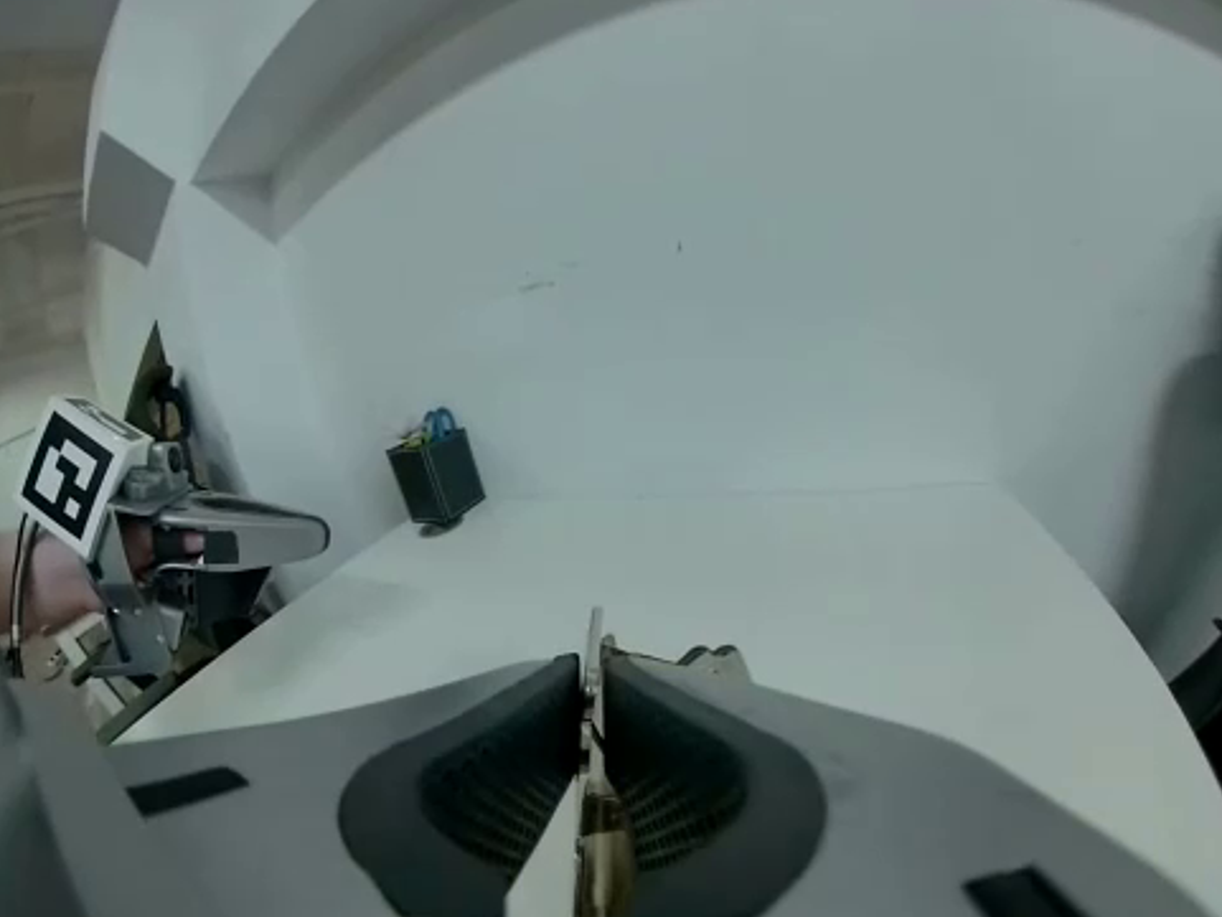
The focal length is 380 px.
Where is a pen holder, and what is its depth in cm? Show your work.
Position in the image: (438, 476)
Endpoints: (403, 491), (476, 471)
Apparent size = √((476 - 403)² + (491 - 471)²) = 76 px
Real size ≈ 12.4 cm
Depth = focal length · real size / apparent size = 380 · 12.4 / 76 = 62.0 cm
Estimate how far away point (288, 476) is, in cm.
72.9
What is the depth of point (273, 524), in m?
0.193
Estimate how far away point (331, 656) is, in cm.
33.2
